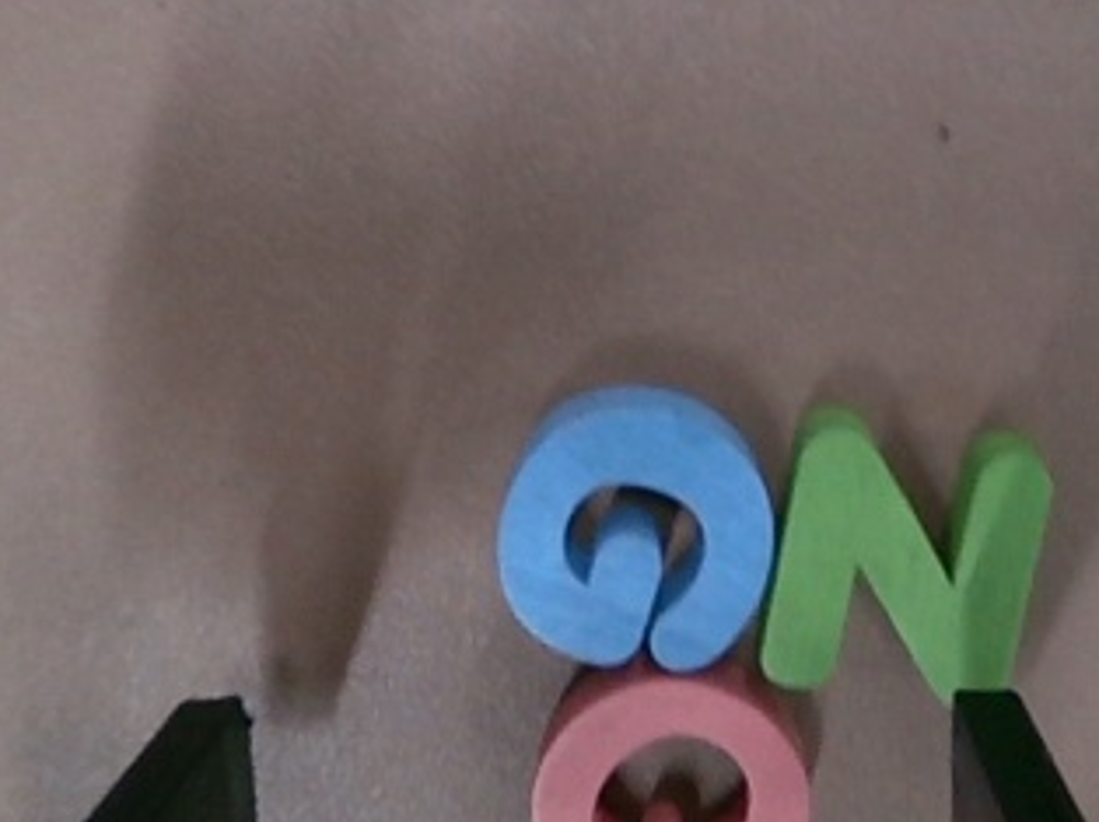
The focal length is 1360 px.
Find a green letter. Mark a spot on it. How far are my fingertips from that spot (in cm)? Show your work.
Where the fingertips would meet: at (601, 732), depth ≈ 16.4 cm
Green letter: at (848, 522), depth ≈ 15.2 cm
Forward = object depth - fingertip depth = 15.2 - 16.4 = -1.2 cm
Right of the fingertips ≈ 2.9 cm
Down from the fingertips ≈ -2.8 cm
Straight-line distance = √(forward² + right² + down²) = √((-1.2)² + 2.9² + (-2.8)²) = 4.2 cm
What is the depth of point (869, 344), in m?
0.16
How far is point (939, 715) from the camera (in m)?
0.17
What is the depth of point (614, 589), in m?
0.15
